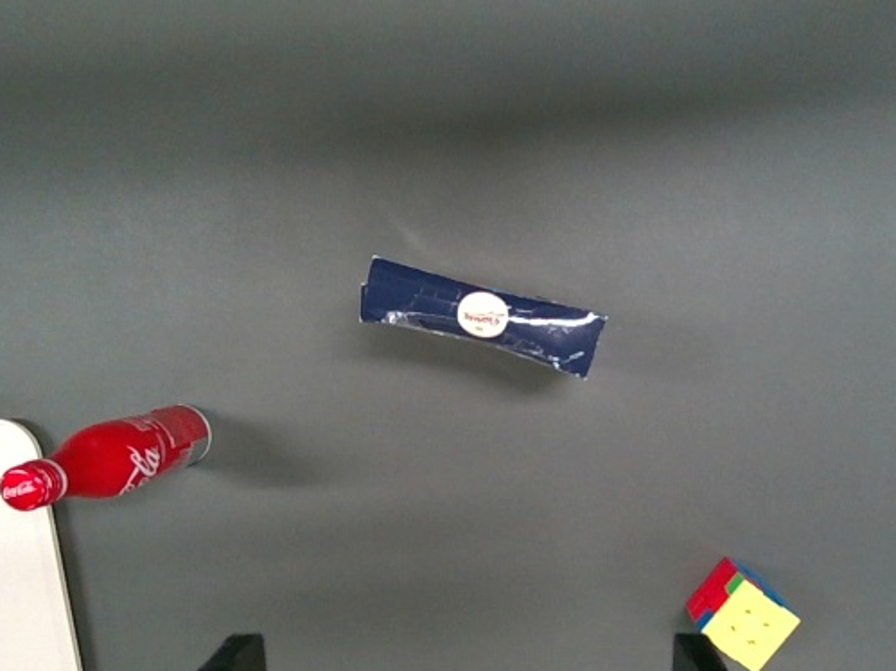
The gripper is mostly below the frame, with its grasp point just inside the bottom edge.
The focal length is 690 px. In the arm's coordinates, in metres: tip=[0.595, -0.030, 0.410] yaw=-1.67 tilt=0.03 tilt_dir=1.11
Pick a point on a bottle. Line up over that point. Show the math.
Bottle: at (108, 458)
Where the gripper would land: (510, 413)
Offset right in the picture ~ -0.268 m
Offset up in the picture ~ -0.010 m
Picture right, in the arm's axes = (cos(yaw), sin(yaw)) = (cos(-1.67), sin(-1.67)) = (-0.099, -0.995)
Picture up, in the arm's axes = (-sin(yaw), cos(yaw)) = (0.995, -0.099)
Move = offset right * picture right + offset up * picture up = -0.268 * (-0.099, -0.995) + (-0.010) * (0.995, -0.099) = (0.017, 0.268) m
Target = tip + move = (0.595, -0.030) + (0.017, 0.268) = (0.612, 0.238) m
Distance to move = sqrt(0.017**2 + 0.268**2) = 0.269 m
Lined up before the move (within 0.02 m)? 0.269 >= 0.02, so no
